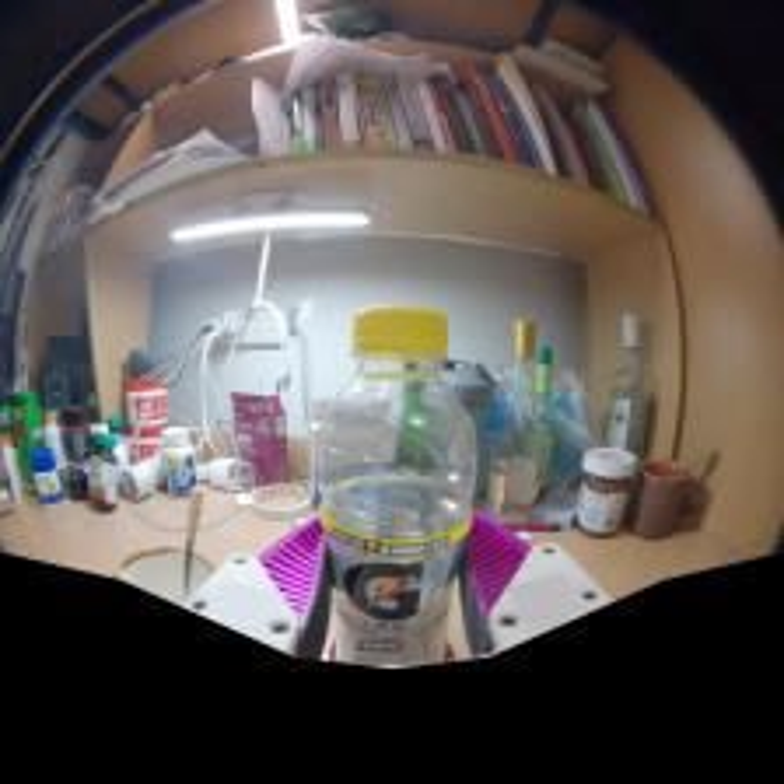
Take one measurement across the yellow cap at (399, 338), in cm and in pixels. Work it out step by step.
Actual span: about 1.6 cm
Edges: (399, 306), (399, 358)
Apparent span = 358 - 306 = 52 px
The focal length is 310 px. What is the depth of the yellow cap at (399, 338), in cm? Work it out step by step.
Distance from the camera = focal length * actual span / apparent span = 310 * 1.6 / 52 = 9.5 cm
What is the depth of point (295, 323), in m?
0.657
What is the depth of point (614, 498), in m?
0.306
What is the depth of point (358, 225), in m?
0.471
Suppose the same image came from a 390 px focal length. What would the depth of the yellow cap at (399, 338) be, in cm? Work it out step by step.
Distance from the camera = focal length * actual span / apparent span = 390 * 1.6 / 52 = 12.0 cm
